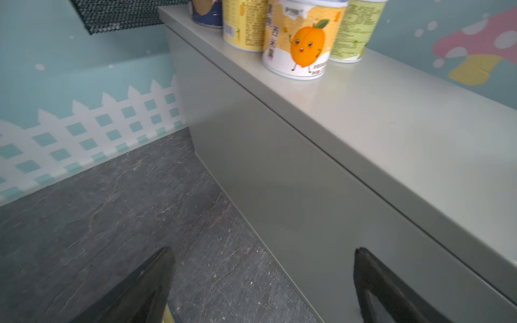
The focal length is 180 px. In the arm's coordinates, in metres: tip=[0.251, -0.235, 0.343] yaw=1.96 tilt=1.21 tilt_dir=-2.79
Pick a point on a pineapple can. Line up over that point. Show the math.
Pineapple can: at (243, 12)
Going straight down, the gripper lands at: (244, 314)
Gap right in the picture ~ -0.024 m
Gap up in the picture ~ 0.214 m
Picture right, in the arm's axes = (cos(yaw), sin(yaw)) = (cos(1.96), sin(1.96)) = (-0.379, 0.925)
Picture up, in the arm's axes = (-sin(yaw), cos(yaw)) = (-0.925, -0.379)
Move = gap right * picture right + gap up * picture up = -0.024 * (-0.379, 0.925) + 0.214 * (-0.925, -0.379) = (-0.189, -0.103) m
Goal = tip + move = (0.251, -0.235) + (-0.189, -0.103) = (0.062, -0.338) m
Length of the move = sqrt((-0.189)**2 + (-0.103)**2) = 0.215 m
Lined up already (within 0.02 m)? 0.215 >= 0.02, so no
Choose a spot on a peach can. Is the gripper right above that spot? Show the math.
Peach can: at (302, 23)
Going straight down, the gripper lands at: (244, 314)
Gap right in the picture ~ 0.031 m
Gap up in the picture ~ 0.158 m
Picture right, in the arm's axes = (cos(yaw), sin(yaw)) = (cos(1.96), sin(1.96)) = (-0.379, 0.925)
Picture up, in the arm's axes = (-sin(yaw), cos(yaw)) = (-0.925, -0.379)
Move = gap right * picture right + gap up * picture up = 0.031 * (-0.379, 0.925) + 0.158 * (-0.925, -0.379) = (-0.158, -0.031) m
Goal = tip + move = (0.251, -0.235) + (-0.158, -0.031) = (0.093, -0.266) m
Length of the move = sqrt((-0.158)**2 + (-0.031)**2) = 0.161 m
Lined up (within 0.02 m)? 0.161 >= 0.02, so no
